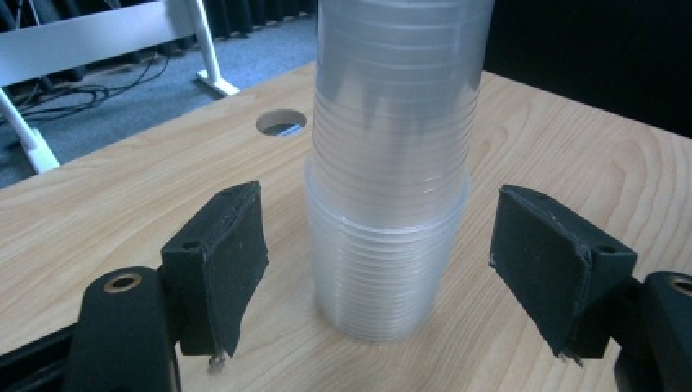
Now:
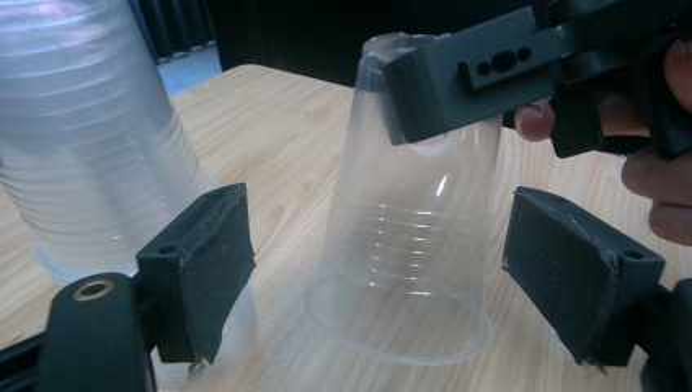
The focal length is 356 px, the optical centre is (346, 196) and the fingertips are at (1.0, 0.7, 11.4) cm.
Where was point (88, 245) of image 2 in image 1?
[351, 188]
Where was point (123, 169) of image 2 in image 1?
[416, 135]
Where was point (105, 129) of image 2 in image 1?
[425, 93]
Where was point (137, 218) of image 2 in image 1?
[409, 182]
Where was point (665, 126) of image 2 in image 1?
out of view
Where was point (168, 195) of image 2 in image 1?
[441, 171]
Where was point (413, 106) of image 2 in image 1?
out of view
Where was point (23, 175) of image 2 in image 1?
[339, 110]
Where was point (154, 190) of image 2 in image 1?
[429, 160]
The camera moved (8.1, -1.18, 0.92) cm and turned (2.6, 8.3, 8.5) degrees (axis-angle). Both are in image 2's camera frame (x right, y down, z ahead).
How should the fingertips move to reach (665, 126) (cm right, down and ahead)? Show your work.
In image 1: out of view, so can't triangulate
Depth by eye ≈ 10.0 cm
Right of the camera = (x − centre x) × depth ÷ focal length = (665 − 346) × 10.0 ÷ 356 = 9.0 cm
Down from the camera = (y − centre y) × depth ÷ focal length = (126 − 196) × 10.0 ÷ 356 = -2.0 cm
From the fingertips = (right, down, depth) − fingertips = (9.0, -2.0, 10.0) − (1.0, 0.7, 11.4) = (8.0, -2.7, -1.4) cm
Would closing now pinch that exact spot? no
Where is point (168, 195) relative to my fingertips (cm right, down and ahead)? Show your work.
In image 1: (441, 171)
Lens distortion: small
Corrected for the turn = (441, 171) rotated by (-2.6, -8.3, -8.5) degrees = (384, 178)
Disparity in x = 384 − 168 = 216 px
Pixels from centre = 384 − 346 = 38 px
Depth = (focal length × move right − pixels from centre × move ahead) ÷ disparity = (356 × 8.1 − 38 × 0.92) ÷ 216 = (2883.6 − 34.96) ÷ 216 = 2848.64 ÷ 216 = 13.2 cm
Right of the camera = (x − centre x) × depth ÷ focal length = (168 − 346) × 13.2 ÷ 356 = -6.6 cm
Down from the camera = (y − centre y) × depth ÷ focal length = (195 − 196) × 13.2 ÷ 356 = 0.0 cm
From the fingertips = (right, down, depth) − fingertips = (-6.6, 0.0, 13.2) − (1.0, 0.7, 11.4) = (-7.6, -0.7, 1.8) cm
Would closing now pinch that exact spot? no
